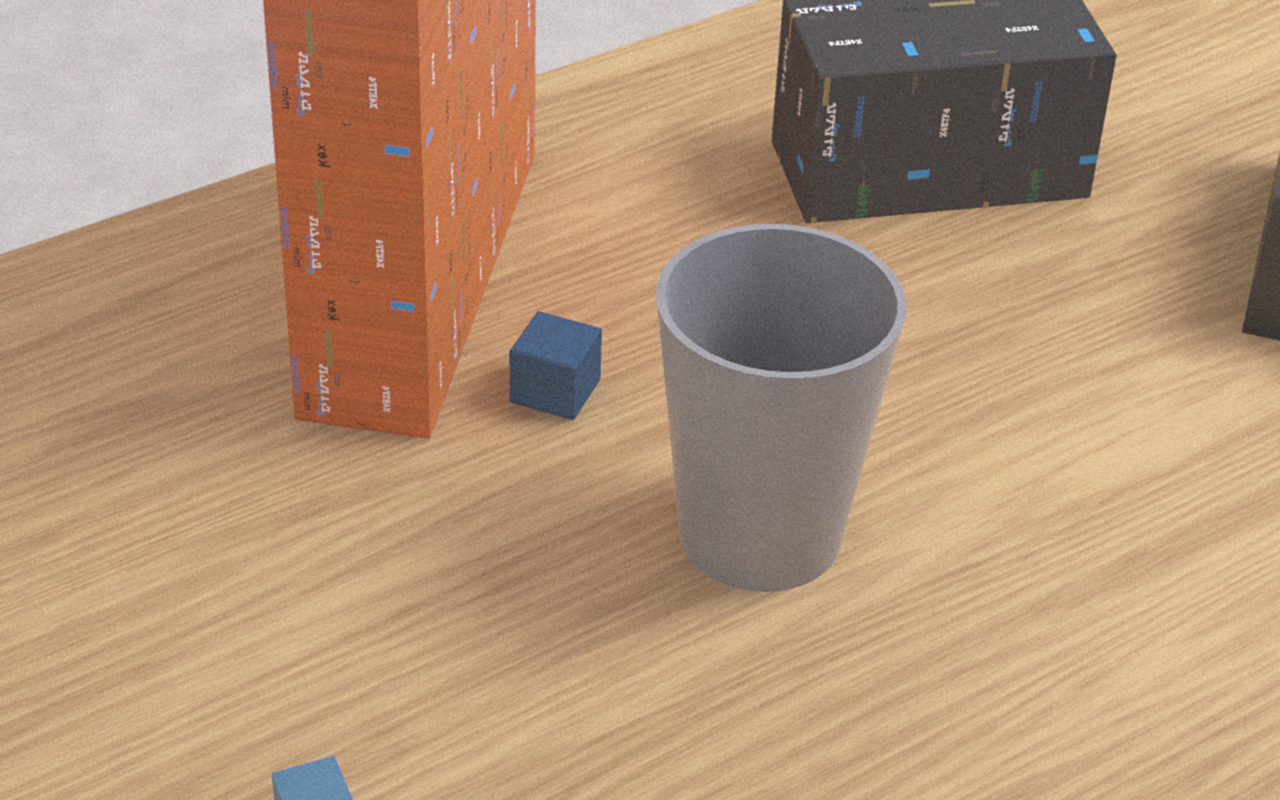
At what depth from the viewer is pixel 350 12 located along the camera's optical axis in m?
0.805

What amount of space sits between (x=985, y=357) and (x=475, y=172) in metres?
0.214

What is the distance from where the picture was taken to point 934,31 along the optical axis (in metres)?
1.016

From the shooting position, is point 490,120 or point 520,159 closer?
point 490,120

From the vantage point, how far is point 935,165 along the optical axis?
102.7 centimetres

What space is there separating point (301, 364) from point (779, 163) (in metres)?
0.262

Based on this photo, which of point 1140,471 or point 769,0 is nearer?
point 1140,471

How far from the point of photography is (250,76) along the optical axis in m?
2.748

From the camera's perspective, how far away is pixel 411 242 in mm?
862

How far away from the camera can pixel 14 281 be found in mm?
986

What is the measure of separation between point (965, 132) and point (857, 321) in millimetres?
198

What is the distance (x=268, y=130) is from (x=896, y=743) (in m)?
1.961

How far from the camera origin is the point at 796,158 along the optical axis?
3.404 ft

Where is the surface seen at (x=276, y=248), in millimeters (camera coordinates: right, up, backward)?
(-150, 62, -1009)

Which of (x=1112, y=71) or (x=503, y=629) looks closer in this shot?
(x=503, y=629)

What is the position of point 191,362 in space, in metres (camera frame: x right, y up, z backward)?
(-0.174, 0.015, -0.951)

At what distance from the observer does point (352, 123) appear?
834 mm
